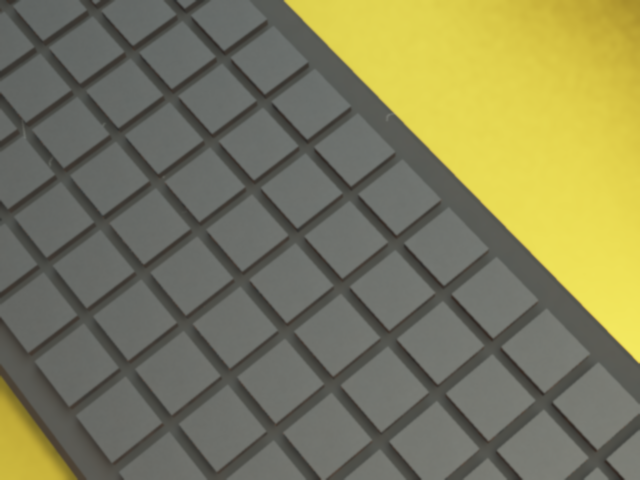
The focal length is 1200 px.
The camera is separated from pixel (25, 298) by 320 mm.
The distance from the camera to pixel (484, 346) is 311 mm.
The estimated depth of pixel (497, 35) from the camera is 362 mm.
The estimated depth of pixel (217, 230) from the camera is 324 mm.
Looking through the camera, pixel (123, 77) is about 344 mm away.
